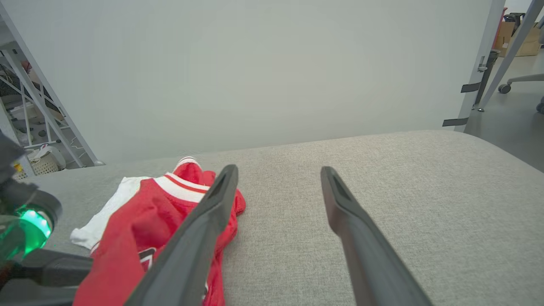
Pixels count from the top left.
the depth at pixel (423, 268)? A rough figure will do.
17cm

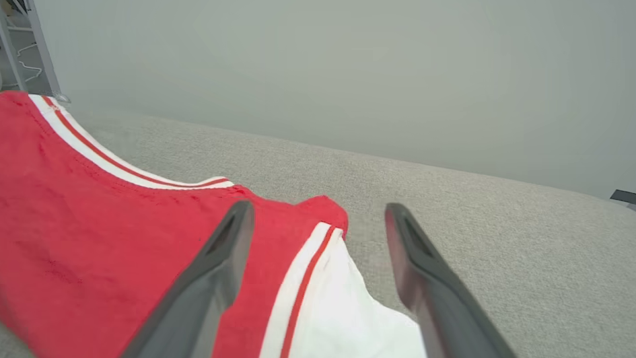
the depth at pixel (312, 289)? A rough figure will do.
20cm

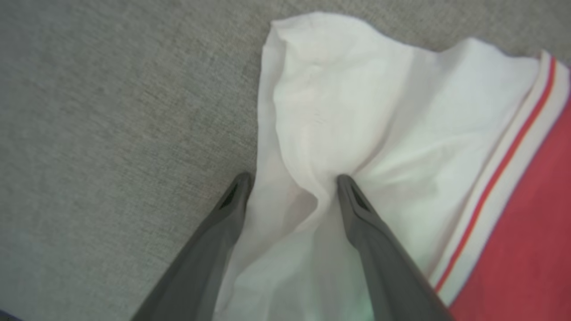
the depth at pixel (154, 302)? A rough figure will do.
5cm

